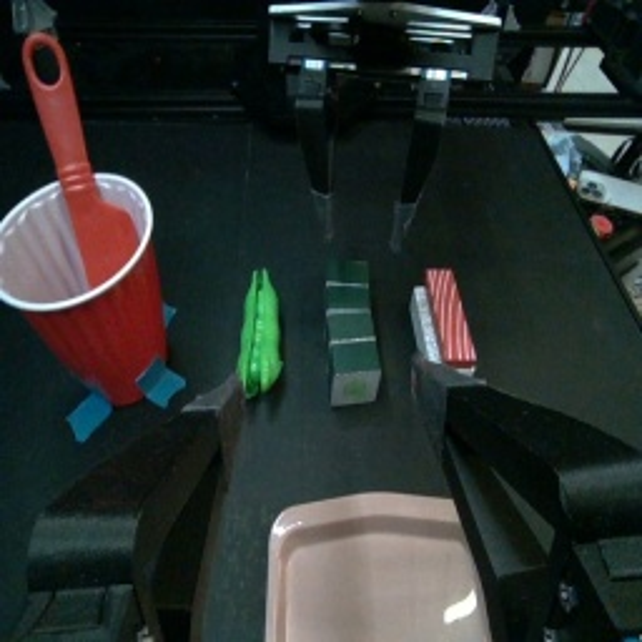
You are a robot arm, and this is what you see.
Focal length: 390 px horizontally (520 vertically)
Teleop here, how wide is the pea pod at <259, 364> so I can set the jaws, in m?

0.033 meters.

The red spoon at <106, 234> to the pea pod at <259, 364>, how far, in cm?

14.5 centimeters.

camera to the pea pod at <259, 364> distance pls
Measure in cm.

33.5 centimeters.

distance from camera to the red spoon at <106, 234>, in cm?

31.2 centimeters.

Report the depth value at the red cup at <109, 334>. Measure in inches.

10.8 inches.

